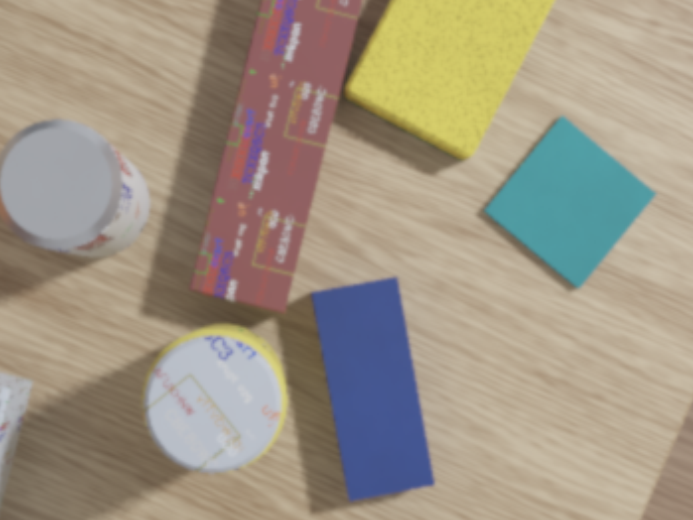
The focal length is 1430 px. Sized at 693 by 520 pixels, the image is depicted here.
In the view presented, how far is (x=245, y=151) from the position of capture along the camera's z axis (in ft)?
2.242

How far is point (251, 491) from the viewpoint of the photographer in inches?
28.12

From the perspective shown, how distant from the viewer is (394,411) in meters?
0.694

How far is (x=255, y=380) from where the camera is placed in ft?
1.941

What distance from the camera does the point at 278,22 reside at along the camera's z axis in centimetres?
68.6

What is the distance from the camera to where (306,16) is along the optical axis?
27.02 inches
